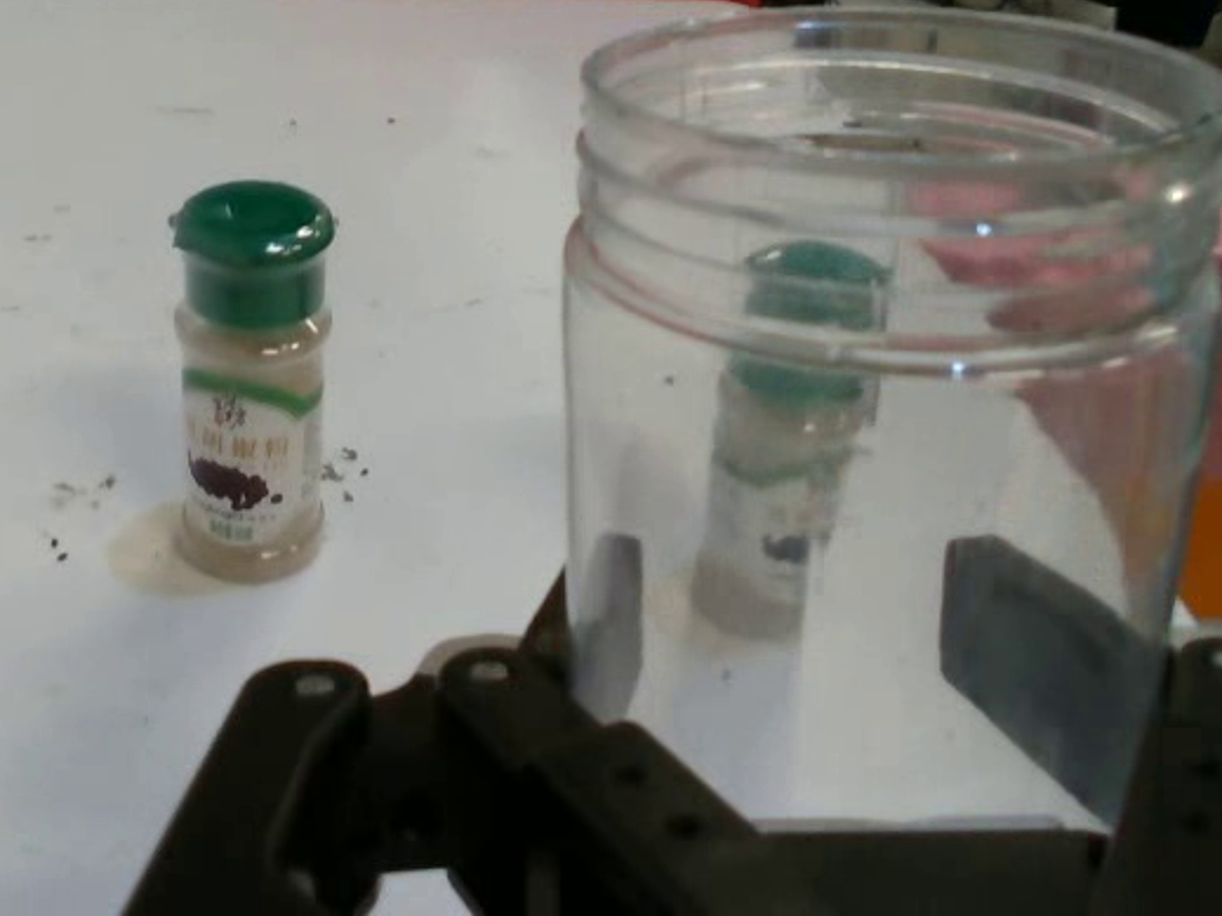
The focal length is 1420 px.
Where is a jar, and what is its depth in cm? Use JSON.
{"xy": [253, 239], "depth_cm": 32.7}
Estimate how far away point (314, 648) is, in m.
0.360
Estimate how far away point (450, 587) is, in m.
0.383
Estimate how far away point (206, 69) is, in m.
0.661
